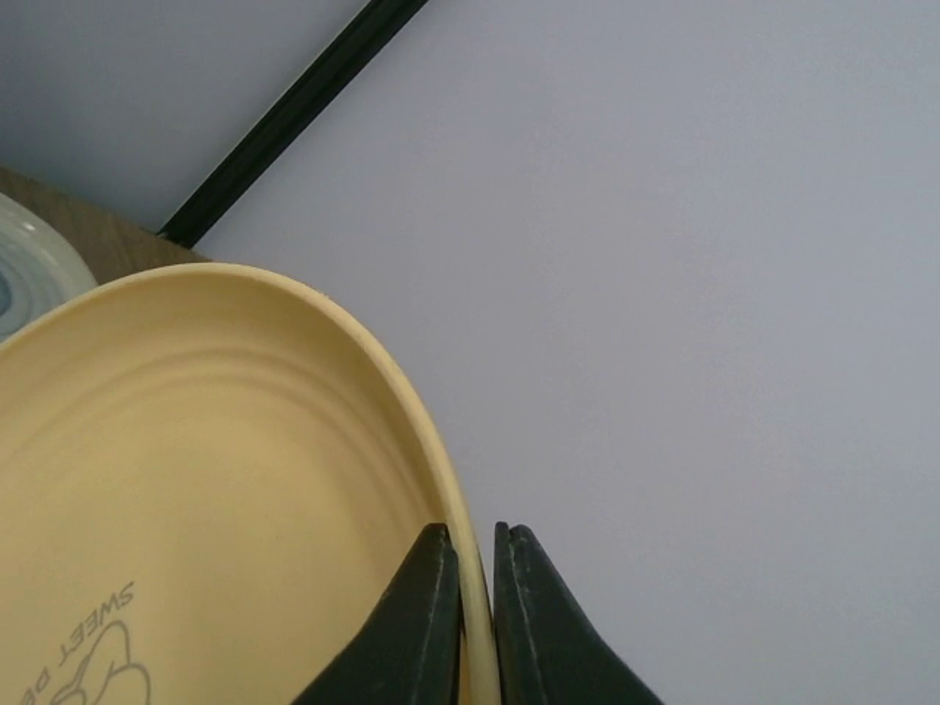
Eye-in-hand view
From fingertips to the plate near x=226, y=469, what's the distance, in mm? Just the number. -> 85
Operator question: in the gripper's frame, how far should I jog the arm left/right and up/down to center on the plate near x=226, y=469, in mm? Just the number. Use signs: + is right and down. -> -66, 20
